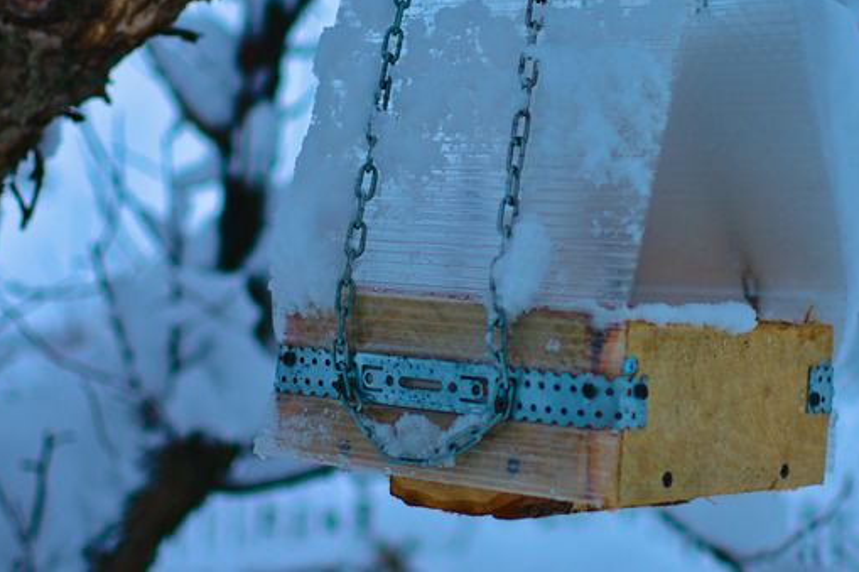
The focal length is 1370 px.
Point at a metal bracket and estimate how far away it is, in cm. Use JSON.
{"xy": [471, 387], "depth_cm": 80.5}
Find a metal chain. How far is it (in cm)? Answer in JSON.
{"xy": [522, 125], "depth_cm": 82.0}
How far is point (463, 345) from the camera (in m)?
0.82
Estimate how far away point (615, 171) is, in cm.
80.0
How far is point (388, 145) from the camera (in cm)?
85.8
